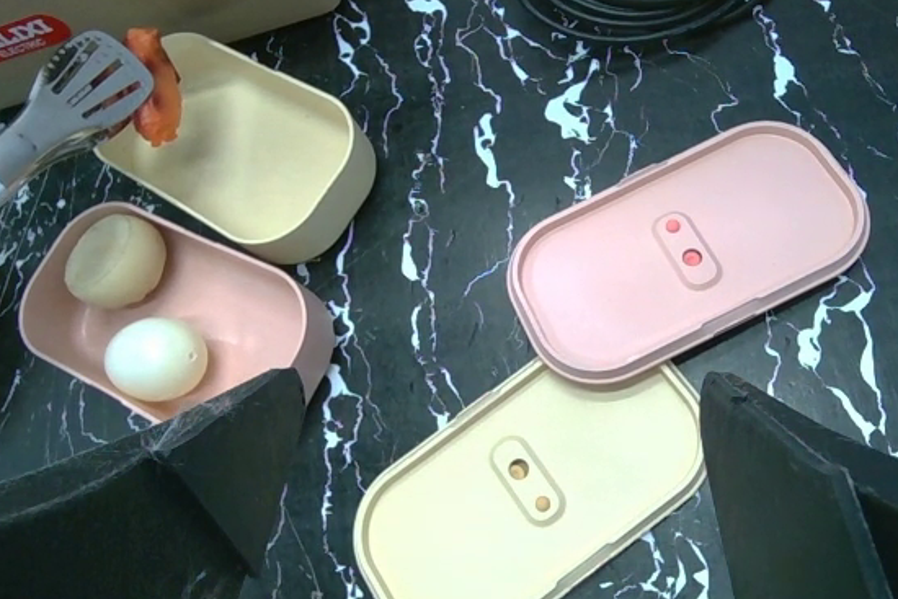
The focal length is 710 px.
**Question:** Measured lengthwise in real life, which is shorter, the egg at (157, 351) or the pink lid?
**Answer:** The egg

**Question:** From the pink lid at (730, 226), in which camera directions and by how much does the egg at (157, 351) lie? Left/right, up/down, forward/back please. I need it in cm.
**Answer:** Left: 30.8 centimetres, down: 6.7 centimetres, forward: 0.8 centimetres

